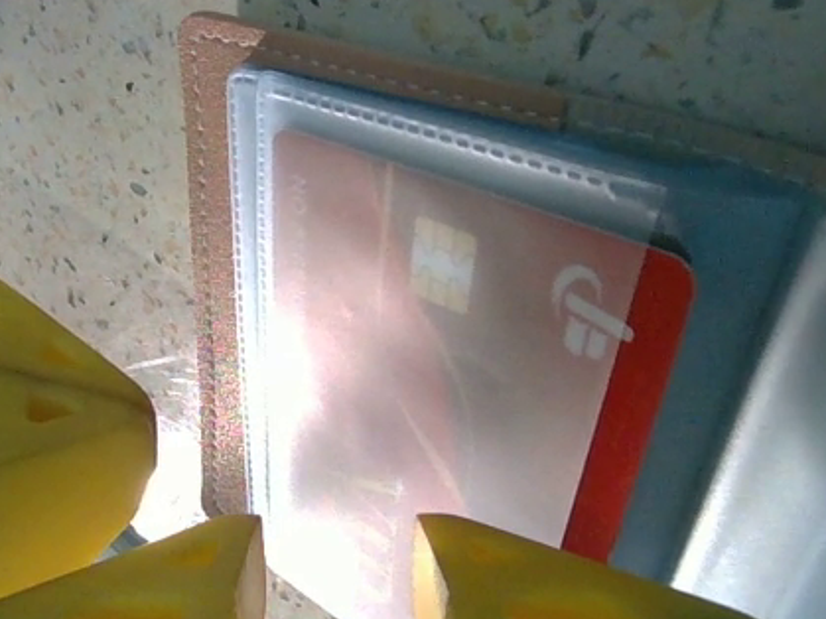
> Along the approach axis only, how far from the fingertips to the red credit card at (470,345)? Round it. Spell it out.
One centimetre
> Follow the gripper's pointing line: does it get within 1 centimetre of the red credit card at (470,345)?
No
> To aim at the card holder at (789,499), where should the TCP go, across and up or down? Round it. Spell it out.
Right five centimetres, then up two centimetres
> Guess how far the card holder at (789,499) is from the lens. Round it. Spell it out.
Eight centimetres
